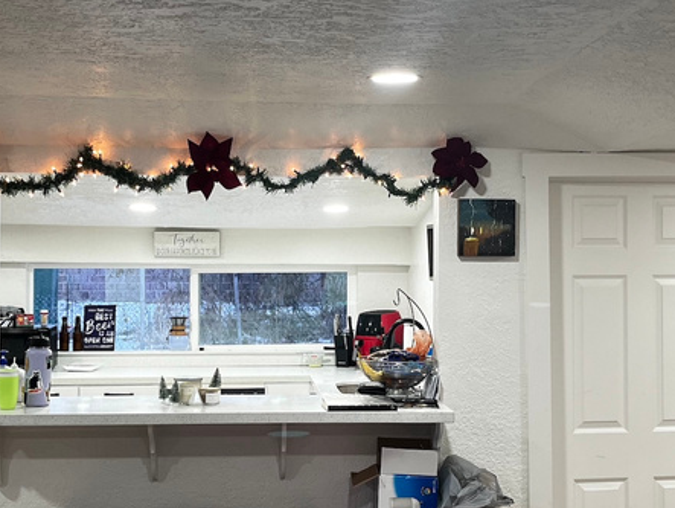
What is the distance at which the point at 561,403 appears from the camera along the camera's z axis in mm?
4398

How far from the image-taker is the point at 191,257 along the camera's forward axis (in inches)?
271

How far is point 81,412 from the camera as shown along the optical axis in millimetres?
4083

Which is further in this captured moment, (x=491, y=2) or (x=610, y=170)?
(x=610, y=170)

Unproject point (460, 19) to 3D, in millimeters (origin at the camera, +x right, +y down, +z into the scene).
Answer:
(295, -559, 2594)

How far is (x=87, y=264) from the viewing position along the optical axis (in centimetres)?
684

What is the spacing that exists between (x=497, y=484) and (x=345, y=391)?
0.94 meters

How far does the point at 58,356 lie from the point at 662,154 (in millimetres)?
4008

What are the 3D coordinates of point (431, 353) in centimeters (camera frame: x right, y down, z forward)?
(39, 41, 452)

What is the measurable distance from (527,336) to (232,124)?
143 cm

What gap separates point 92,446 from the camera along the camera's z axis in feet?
14.0

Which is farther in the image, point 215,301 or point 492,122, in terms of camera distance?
point 215,301

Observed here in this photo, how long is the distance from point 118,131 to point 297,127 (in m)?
0.70

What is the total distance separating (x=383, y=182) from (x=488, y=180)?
422 millimetres

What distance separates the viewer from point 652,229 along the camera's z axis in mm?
4454

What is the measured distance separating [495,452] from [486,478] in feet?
0.70

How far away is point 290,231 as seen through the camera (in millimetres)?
6904

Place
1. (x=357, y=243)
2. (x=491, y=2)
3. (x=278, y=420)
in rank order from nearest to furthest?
(x=491, y=2) → (x=278, y=420) → (x=357, y=243)

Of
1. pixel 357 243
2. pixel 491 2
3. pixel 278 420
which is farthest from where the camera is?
pixel 357 243

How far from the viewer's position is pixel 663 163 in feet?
14.2

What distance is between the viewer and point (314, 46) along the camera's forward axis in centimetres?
291

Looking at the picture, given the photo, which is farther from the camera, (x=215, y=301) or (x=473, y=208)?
(x=215, y=301)

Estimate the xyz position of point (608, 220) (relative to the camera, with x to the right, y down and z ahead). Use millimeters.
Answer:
(1109, -137, 4444)
